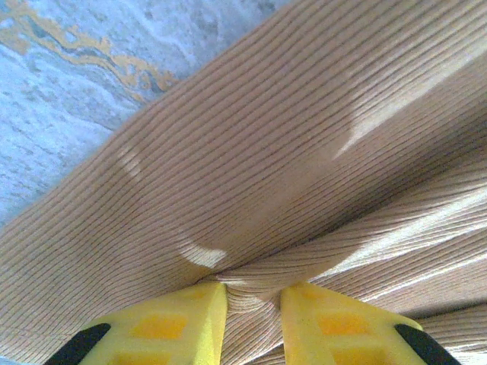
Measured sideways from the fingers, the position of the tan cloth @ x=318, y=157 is 1.4 centimeters to the right.
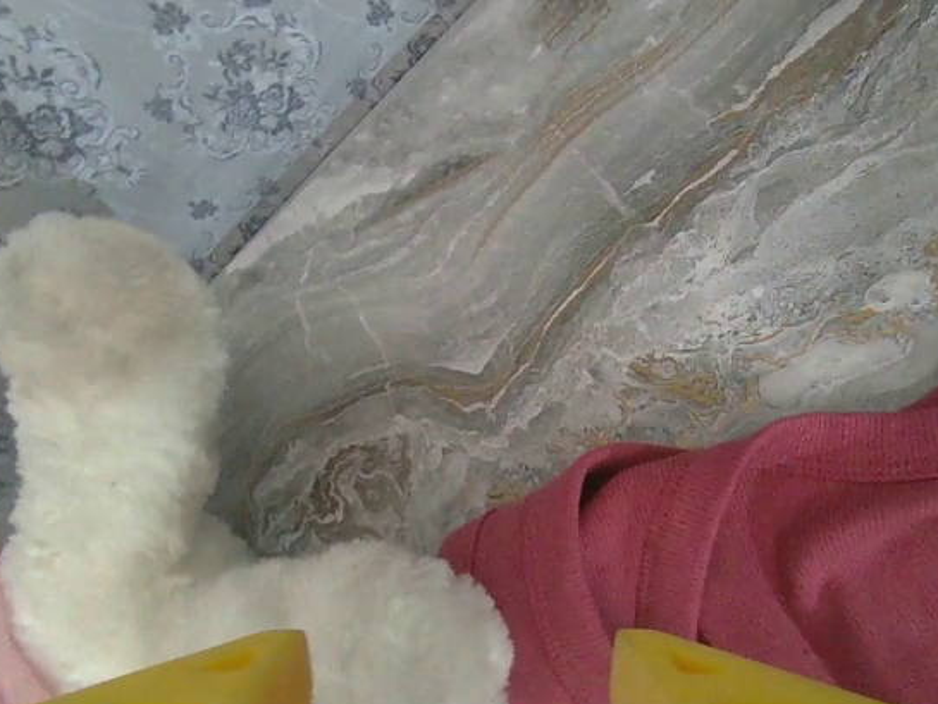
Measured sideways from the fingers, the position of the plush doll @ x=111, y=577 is 11.1 centimeters to the left.
